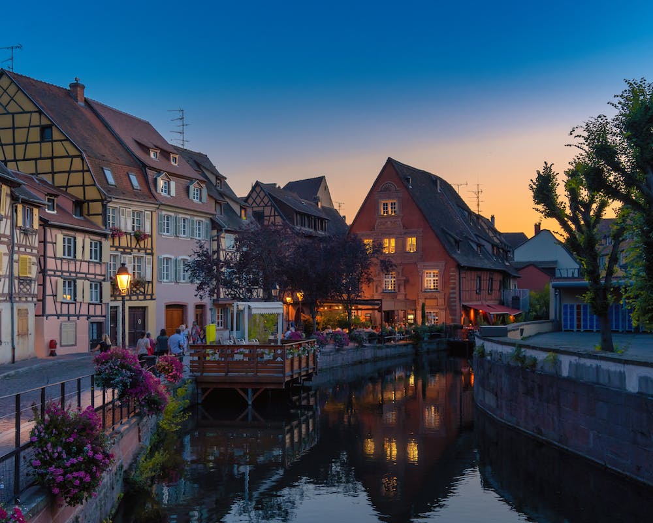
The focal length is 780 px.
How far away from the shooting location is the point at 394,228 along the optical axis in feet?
209

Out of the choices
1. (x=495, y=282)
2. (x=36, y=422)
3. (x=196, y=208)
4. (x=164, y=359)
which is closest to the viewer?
(x=36, y=422)

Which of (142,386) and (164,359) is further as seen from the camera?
(164,359)

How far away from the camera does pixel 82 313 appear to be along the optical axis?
1479 inches

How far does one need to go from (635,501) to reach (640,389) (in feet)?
7.01

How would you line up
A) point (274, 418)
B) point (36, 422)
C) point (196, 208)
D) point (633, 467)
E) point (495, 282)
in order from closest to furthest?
point (36, 422)
point (633, 467)
point (274, 418)
point (196, 208)
point (495, 282)

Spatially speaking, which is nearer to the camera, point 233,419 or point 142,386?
point 142,386

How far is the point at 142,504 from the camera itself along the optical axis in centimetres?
1455

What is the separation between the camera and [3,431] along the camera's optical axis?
9.41 m

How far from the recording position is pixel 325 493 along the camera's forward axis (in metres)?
16.2

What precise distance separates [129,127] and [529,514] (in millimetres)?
38737

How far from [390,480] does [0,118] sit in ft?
107

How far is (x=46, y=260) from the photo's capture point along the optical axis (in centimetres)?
3500

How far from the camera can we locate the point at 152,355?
22.3 m

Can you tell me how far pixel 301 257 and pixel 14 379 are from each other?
20.3m

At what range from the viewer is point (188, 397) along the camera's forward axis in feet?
85.6

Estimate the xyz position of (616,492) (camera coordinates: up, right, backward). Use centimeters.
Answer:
(-441, 555, -1497)

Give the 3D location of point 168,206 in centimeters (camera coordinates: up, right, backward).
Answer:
(315, -900, -4466)

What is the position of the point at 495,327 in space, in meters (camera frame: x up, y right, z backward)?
(-2.27, 5.81, -26.84)

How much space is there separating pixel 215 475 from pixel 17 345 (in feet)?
57.8

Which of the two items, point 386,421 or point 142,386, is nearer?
point 142,386

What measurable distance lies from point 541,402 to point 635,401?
4.98 meters

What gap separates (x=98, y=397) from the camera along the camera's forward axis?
48.0 feet
